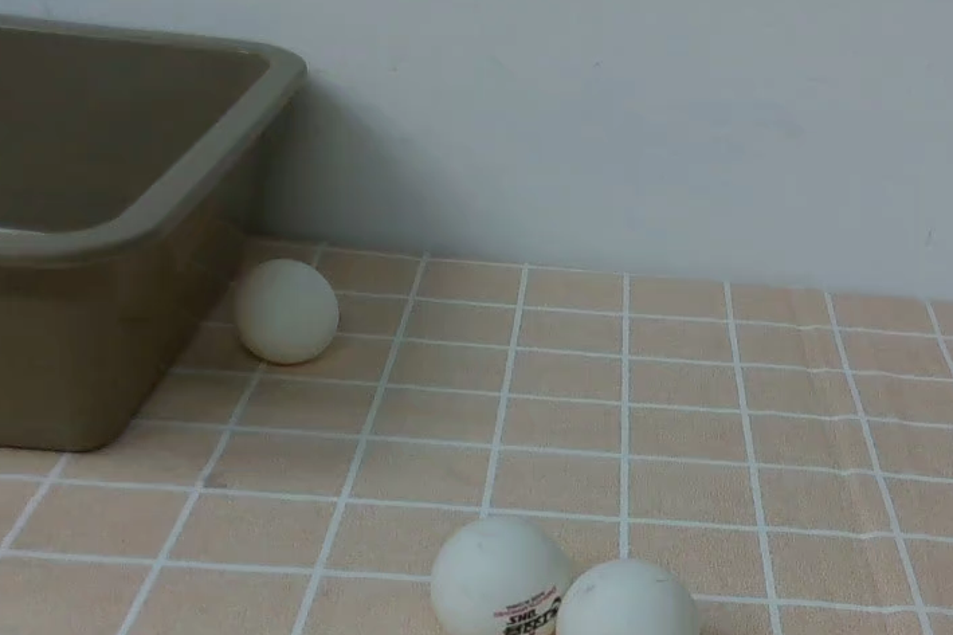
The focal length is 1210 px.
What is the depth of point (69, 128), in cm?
53.3
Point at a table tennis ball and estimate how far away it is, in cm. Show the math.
Position in the image: (283, 302)
Opposite edges: (287, 259), (287, 364)
Size in the image = 364 - 259 = 105 px
Actual size: about 4.0 cm
Distance from the camera = focal length * actual size / size in the image = 1210 * 4.0 / 105 = 46.1 cm
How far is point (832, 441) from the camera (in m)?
0.469
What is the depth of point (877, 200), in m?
0.563
